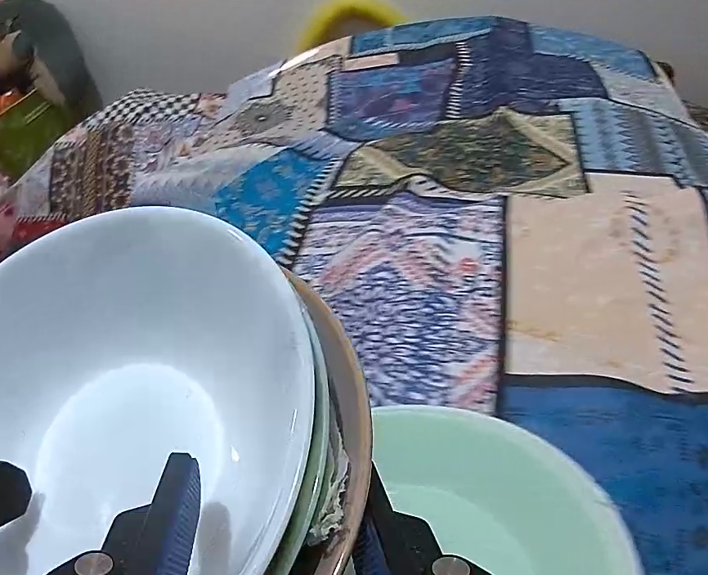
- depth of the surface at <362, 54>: 77 cm.
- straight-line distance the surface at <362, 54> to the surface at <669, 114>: 48 cm.
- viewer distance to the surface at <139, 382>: 15 cm.
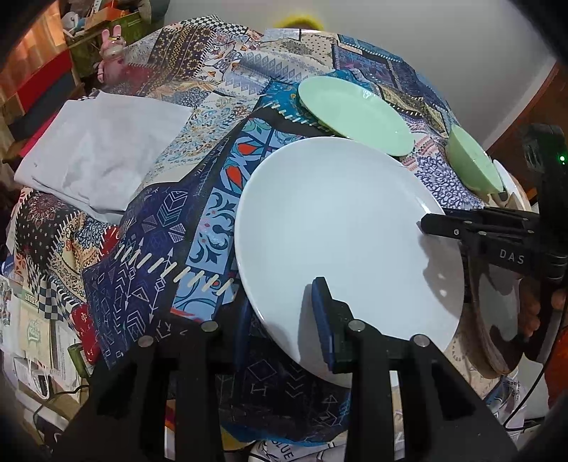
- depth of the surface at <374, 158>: 18 cm.
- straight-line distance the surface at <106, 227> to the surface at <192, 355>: 29 cm.
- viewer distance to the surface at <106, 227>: 24 cm.
